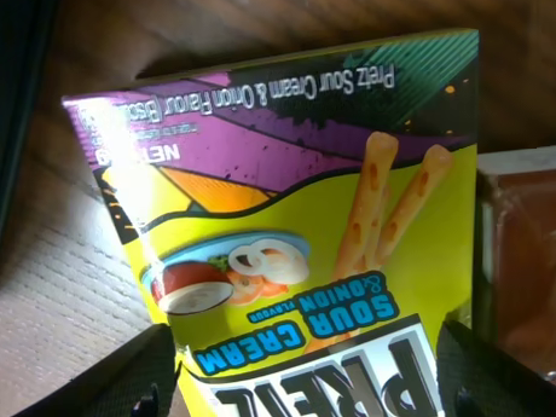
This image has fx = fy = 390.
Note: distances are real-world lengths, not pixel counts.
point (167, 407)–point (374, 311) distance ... 2.1 inches.
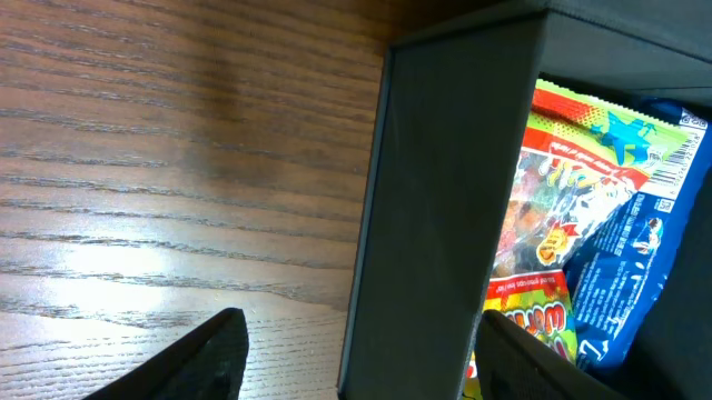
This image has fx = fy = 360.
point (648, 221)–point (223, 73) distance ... 8.6 inches.
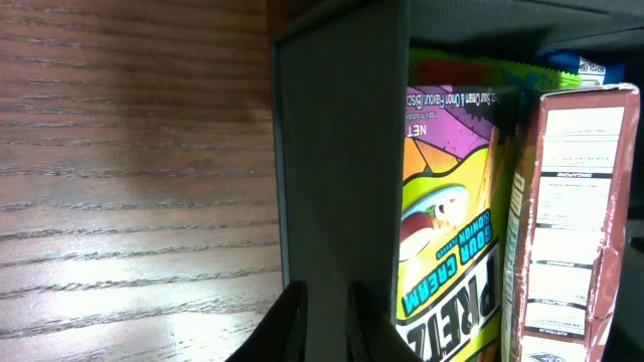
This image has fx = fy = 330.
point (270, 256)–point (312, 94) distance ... 3.3 inches.
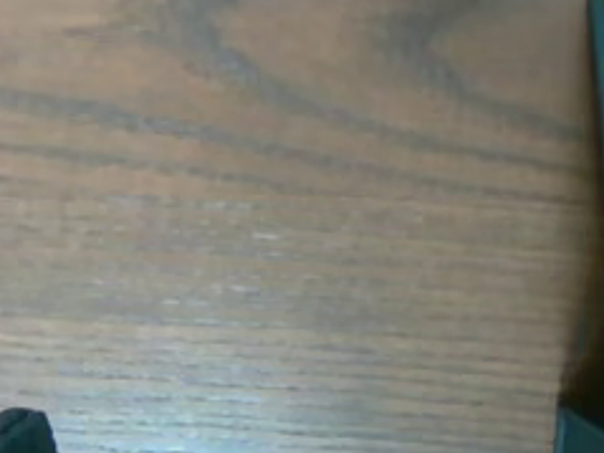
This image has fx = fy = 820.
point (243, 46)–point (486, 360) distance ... 5.9 inches.
